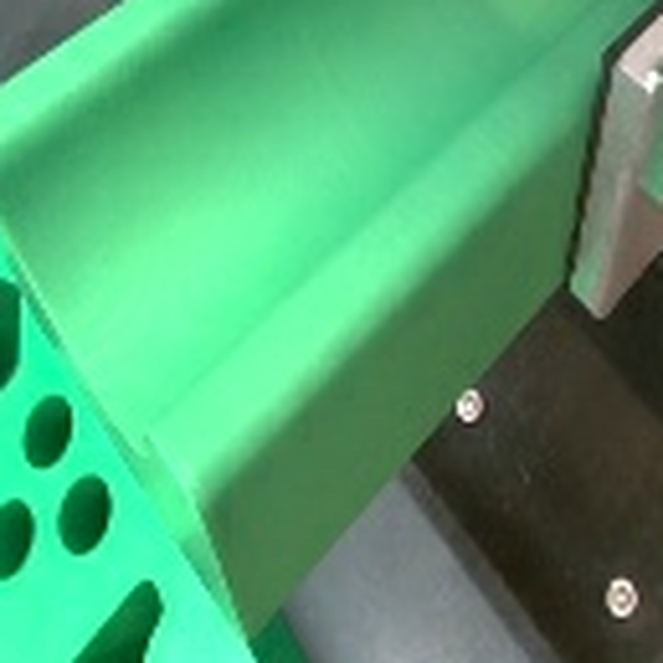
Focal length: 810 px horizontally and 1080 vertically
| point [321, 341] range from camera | 98 millimetres |
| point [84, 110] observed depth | 120 millimetres |
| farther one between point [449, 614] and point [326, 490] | point [449, 614] |
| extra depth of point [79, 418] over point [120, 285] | 188 millimetres |
